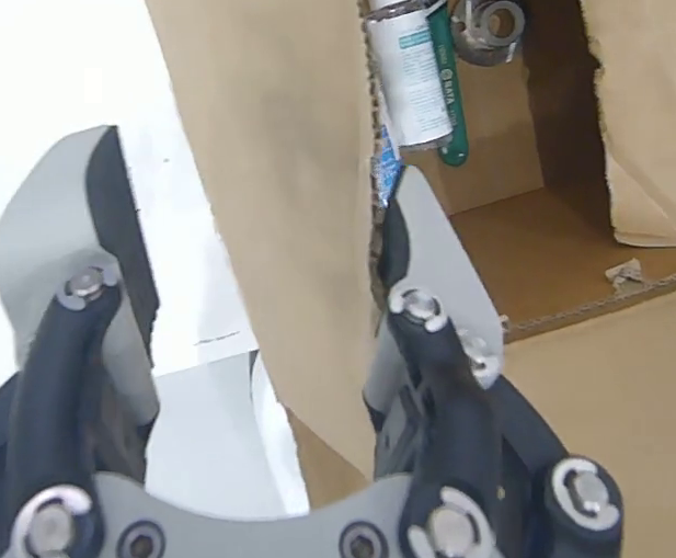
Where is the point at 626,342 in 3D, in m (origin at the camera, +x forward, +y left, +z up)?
(0.249, -0.122, -0.026)

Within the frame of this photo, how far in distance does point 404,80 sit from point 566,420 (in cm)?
20.2

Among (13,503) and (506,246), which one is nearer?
(13,503)

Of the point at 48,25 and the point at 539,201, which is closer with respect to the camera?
the point at 48,25

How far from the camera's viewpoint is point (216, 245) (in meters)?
0.362

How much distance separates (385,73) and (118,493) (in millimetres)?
306

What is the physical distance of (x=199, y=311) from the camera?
379mm

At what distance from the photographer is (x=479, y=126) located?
14.75 inches

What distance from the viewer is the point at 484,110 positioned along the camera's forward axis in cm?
37.1

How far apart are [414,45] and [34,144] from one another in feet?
0.837

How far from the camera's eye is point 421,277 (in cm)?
10.7

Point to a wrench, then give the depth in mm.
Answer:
(457,146), 368 mm

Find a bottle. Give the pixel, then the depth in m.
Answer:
(414,66), 0.318 m

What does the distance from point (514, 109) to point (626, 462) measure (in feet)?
0.748

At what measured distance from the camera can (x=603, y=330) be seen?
247 millimetres

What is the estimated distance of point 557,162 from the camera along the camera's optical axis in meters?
0.390

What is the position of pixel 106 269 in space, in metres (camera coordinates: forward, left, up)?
(0.091, 0.042, 0.001)

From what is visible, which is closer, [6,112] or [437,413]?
[437,413]

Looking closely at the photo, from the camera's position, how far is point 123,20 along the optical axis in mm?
299
